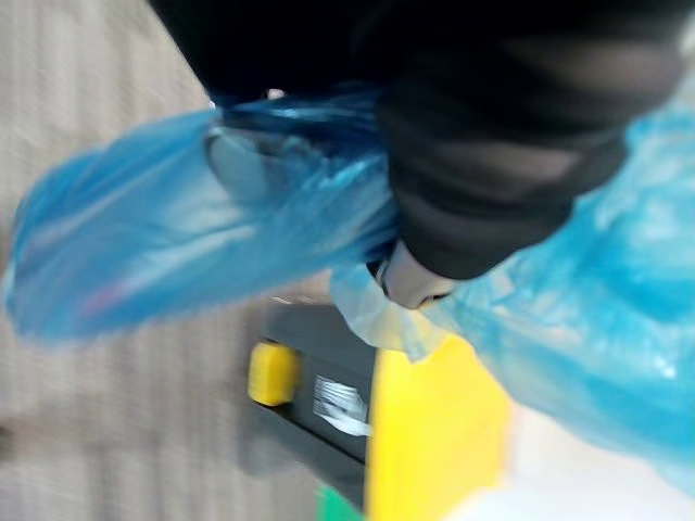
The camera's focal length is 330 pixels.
In this image, which is closer: the spot at 26,460 or the spot at 262,162? Format: JSON
Answer:
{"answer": "spot at 262,162"}
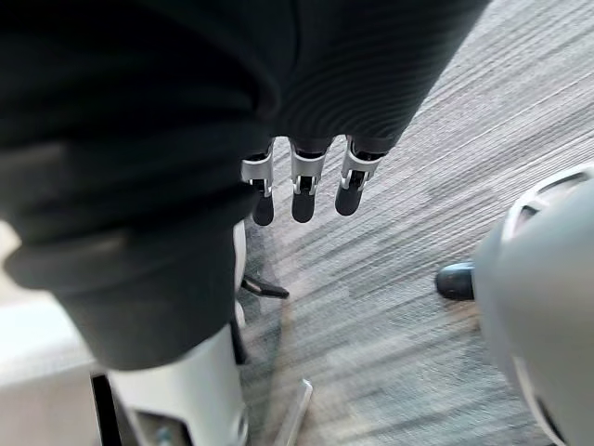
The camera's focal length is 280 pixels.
In this image, which is closer: the spot at 278,423 or the spot at 494,145? Format: JSON
Answer:
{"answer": "spot at 494,145"}
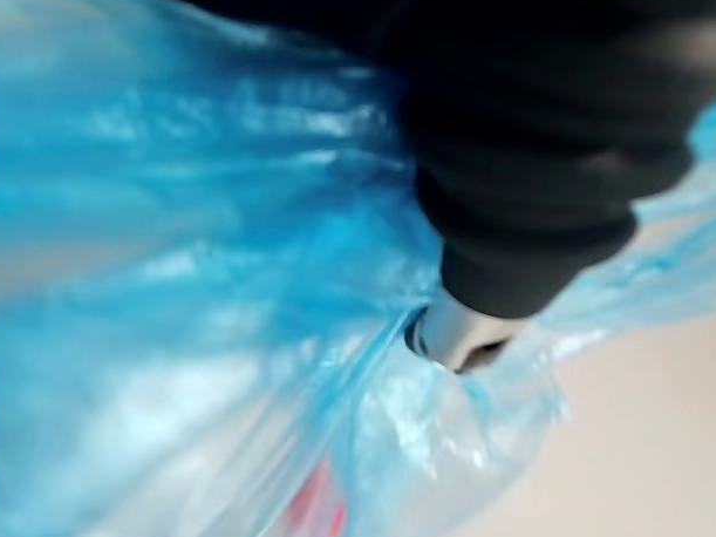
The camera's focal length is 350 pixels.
In this image, which is closer: the spot at 309,88 or the spot at 106,509? Format: JSON
Answer:
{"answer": "spot at 309,88"}
